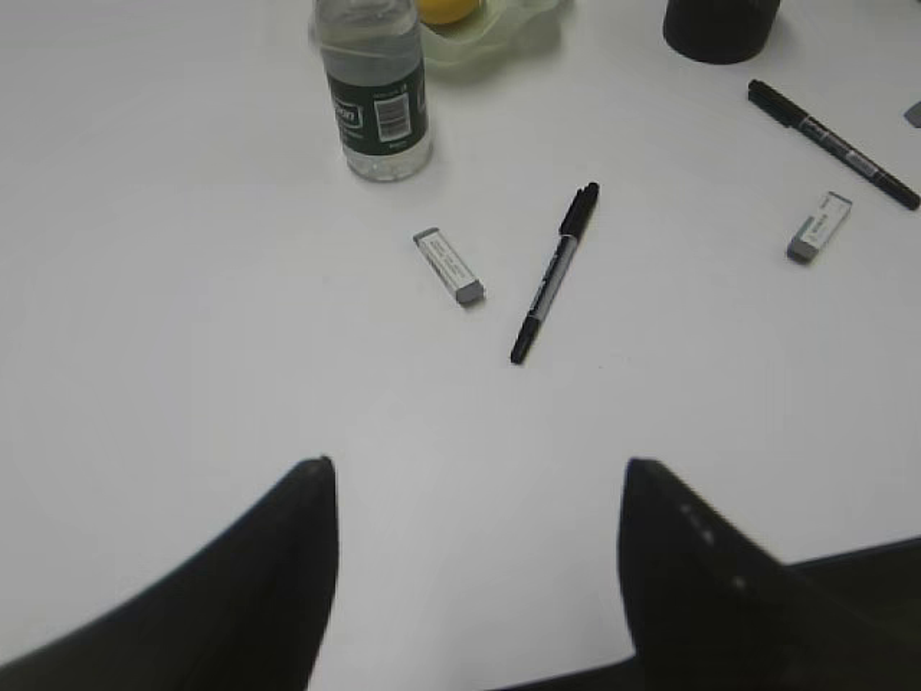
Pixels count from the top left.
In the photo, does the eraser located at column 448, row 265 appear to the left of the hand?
Yes
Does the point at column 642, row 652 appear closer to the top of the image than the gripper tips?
No.
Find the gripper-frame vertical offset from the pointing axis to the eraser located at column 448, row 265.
You'd move 4.6 cm down.
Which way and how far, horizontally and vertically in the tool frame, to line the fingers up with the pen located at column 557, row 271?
The gripper should go 5.2 cm right and 4.9 cm down.
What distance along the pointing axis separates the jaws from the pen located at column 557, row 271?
Around 29.5 cm forward.
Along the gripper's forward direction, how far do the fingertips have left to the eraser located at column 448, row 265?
29.8 cm ahead.
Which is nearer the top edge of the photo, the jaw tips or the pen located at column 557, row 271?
The pen located at column 557, row 271 is nearer the top of the photo than the jaw tips.
